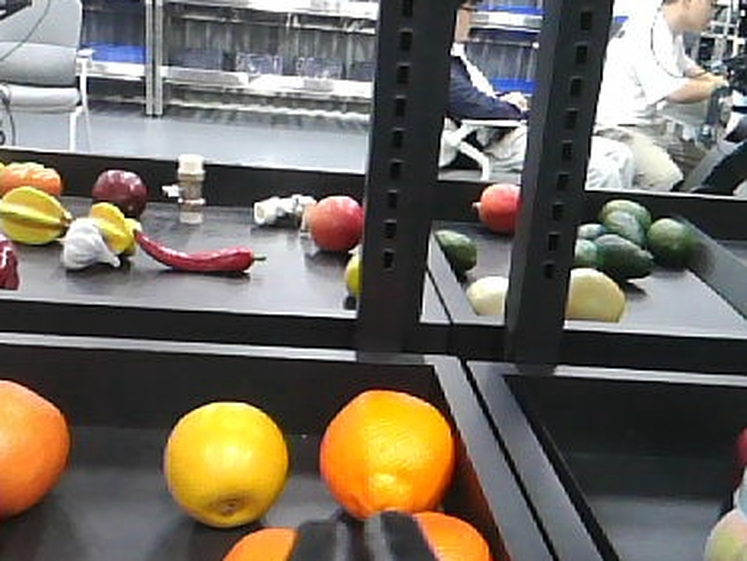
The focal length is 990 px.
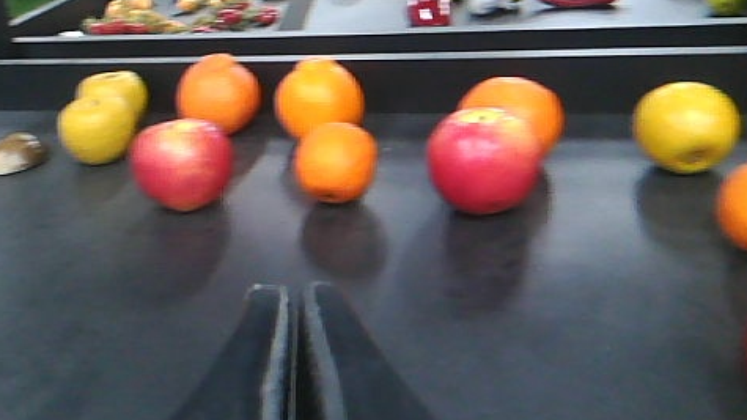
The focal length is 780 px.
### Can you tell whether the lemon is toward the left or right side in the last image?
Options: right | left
right

